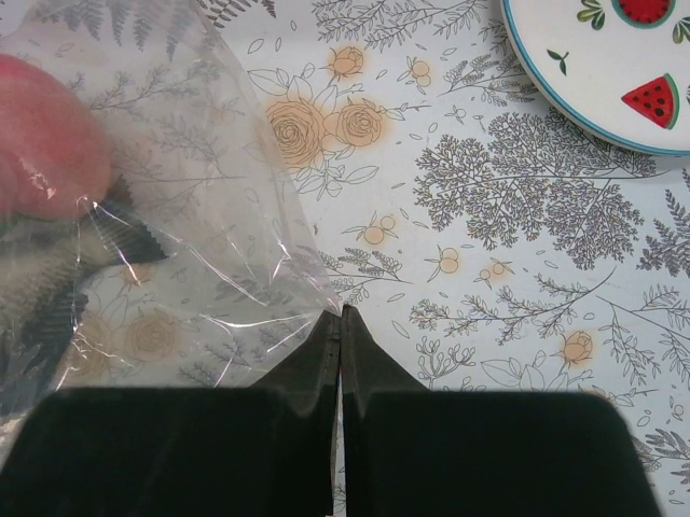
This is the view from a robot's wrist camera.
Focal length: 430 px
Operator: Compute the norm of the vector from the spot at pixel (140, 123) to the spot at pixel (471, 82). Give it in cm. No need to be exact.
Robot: 20 cm
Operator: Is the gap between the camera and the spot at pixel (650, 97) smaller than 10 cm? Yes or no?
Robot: No
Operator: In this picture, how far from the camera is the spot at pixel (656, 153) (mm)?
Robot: 242 mm
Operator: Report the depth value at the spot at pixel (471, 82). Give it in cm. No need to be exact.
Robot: 26 cm
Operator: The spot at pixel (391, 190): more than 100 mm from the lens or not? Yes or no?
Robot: Yes
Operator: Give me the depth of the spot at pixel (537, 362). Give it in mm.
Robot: 249 mm
